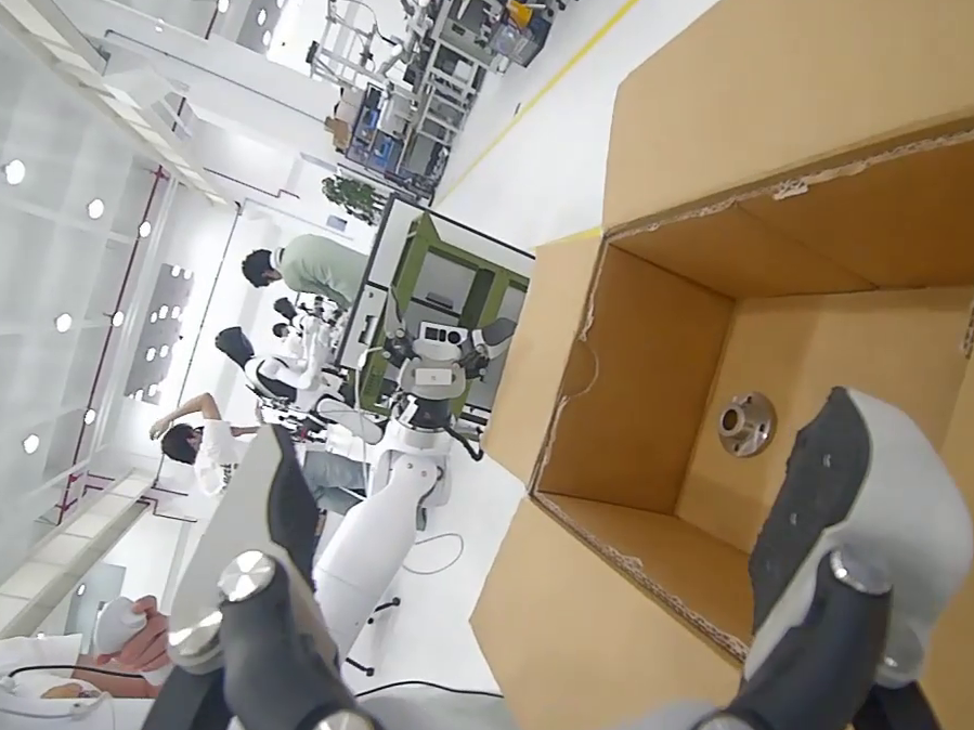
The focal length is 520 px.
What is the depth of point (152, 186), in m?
5.735
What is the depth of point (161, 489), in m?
5.604
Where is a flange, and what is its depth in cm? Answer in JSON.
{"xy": [743, 421], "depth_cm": 42.2}
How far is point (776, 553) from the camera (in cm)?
8.6
